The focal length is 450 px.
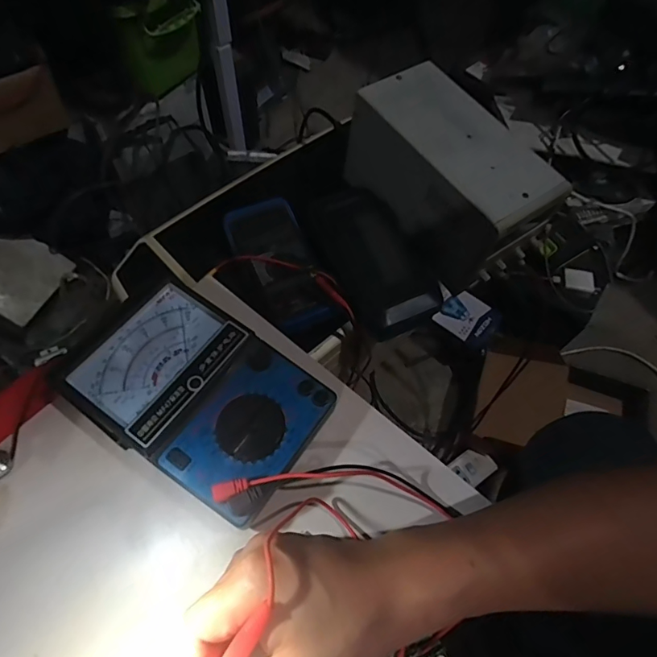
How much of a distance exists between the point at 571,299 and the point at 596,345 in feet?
0.594

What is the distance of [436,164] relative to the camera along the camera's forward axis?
0.520 metres

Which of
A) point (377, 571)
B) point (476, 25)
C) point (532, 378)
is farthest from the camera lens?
point (476, 25)

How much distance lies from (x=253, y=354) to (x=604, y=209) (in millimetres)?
853

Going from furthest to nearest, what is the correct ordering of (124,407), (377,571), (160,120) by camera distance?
(160,120)
(124,407)
(377,571)

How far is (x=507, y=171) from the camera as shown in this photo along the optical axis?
1.711 ft

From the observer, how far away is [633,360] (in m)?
0.878

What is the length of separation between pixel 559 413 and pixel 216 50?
94.1 cm

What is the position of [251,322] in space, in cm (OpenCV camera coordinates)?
(-6.6, -0.5, 39.0)

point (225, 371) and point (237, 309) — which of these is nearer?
point (225, 371)

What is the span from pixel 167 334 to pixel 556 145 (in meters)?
0.819

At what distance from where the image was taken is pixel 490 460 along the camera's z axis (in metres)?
0.764

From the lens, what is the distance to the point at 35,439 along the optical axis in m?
0.335

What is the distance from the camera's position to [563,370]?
0.810 metres

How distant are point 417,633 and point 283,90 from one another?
139.7 centimetres

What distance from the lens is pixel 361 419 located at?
1.155 ft

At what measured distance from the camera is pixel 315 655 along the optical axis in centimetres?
20.3

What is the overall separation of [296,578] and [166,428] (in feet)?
0.445

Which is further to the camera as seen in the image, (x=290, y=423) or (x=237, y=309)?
(x=237, y=309)

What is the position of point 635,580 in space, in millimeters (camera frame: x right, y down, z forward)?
(166, 136, 246)

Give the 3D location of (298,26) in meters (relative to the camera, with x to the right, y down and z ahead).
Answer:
(-0.095, -0.946, 1.425)

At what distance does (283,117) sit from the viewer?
49.81 inches

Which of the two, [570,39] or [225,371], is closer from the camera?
[225,371]
